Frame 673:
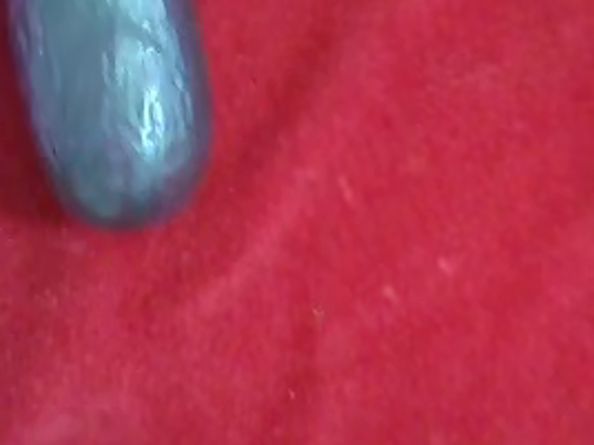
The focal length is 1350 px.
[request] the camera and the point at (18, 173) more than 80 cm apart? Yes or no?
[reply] No
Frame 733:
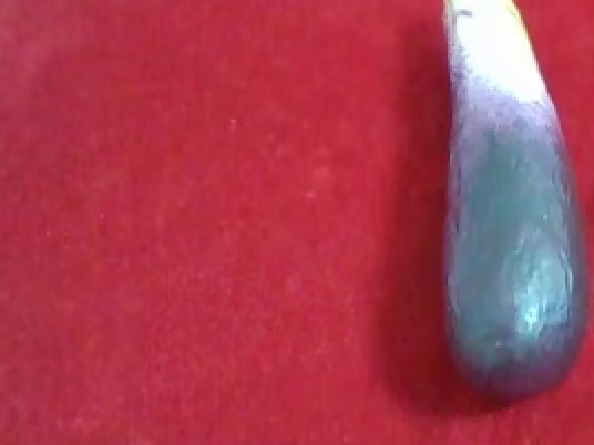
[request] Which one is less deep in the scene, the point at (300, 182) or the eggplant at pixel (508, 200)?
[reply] The eggplant at pixel (508, 200)
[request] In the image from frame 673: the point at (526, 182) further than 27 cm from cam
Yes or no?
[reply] Yes
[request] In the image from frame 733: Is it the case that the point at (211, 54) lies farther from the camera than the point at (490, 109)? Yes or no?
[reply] Yes
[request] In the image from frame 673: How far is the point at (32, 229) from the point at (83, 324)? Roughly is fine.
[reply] Approximately 3 cm
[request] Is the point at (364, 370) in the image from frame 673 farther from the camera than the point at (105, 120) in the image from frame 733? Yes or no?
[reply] No
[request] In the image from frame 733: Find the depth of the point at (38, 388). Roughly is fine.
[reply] Approximately 41 cm
